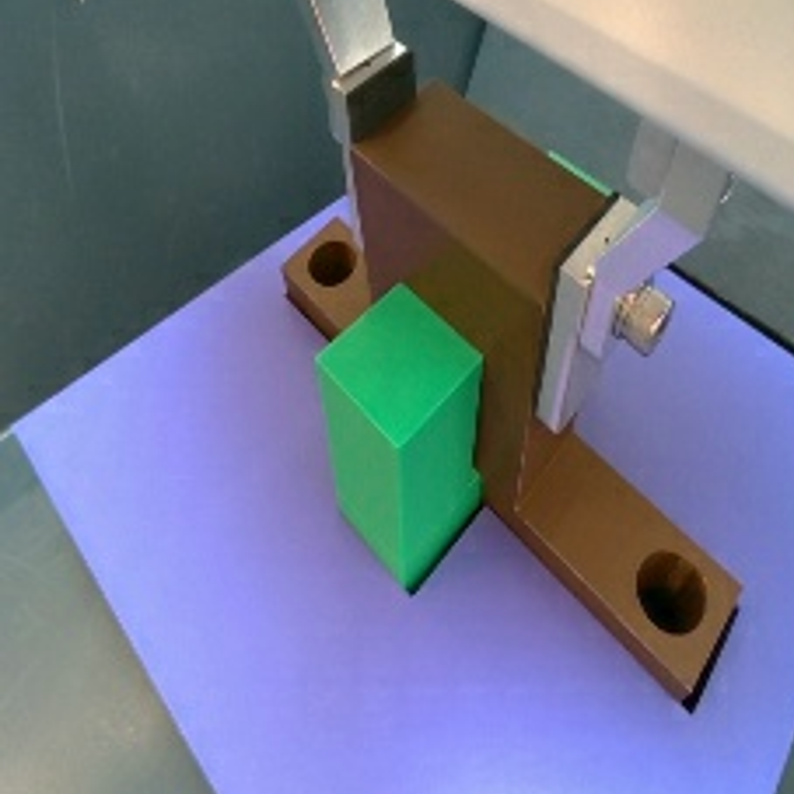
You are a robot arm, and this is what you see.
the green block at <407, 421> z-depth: 12.9 cm
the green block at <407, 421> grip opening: 3.9 cm
